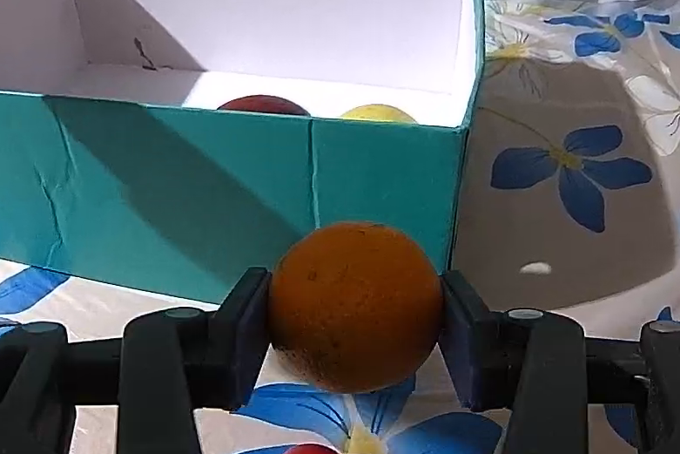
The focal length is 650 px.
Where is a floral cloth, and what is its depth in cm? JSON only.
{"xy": [648, 241], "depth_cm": 32.0}
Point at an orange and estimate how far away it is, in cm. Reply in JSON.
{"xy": [356, 307], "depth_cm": 11.5}
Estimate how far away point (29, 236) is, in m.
0.289
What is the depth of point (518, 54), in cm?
48.4
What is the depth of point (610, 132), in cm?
40.6
